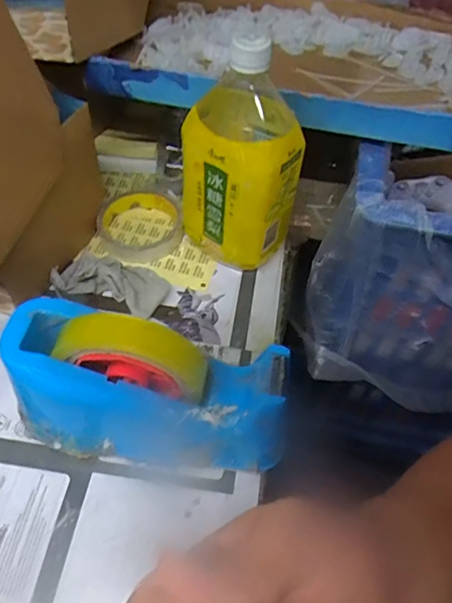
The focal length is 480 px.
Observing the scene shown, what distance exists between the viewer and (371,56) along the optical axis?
1.755 feet

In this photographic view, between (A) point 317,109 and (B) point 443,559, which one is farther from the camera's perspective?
(A) point 317,109

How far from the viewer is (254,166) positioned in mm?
384

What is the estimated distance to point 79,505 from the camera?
0.339 metres

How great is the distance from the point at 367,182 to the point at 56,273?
0.296 meters

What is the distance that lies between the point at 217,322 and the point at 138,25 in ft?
1.045

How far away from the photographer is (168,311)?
0.457 meters

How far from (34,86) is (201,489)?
0.331 m

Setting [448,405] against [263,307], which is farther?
[448,405]

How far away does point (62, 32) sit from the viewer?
16.89 inches

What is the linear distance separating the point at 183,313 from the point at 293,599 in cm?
32.3

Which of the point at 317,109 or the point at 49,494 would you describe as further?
the point at 317,109

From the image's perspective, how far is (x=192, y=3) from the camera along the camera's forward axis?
1.838 ft

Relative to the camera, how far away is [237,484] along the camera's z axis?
35.5 cm

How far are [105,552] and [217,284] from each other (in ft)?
0.852

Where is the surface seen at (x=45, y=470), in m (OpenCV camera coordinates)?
(-0.135, 0.126, 0.348)

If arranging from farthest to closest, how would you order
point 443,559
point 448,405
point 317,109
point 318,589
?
point 448,405 > point 317,109 > point 443,559 > point 318,589

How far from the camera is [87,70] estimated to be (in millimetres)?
456

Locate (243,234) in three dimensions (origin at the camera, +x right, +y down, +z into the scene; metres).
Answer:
(0.016, -0.061, 0.444)

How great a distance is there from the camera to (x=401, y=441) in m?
0.727

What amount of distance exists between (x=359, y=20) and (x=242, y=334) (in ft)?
1.230

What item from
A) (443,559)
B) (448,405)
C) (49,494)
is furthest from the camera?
(448,405)

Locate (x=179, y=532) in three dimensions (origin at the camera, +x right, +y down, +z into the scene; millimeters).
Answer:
(-34, 168, 336)
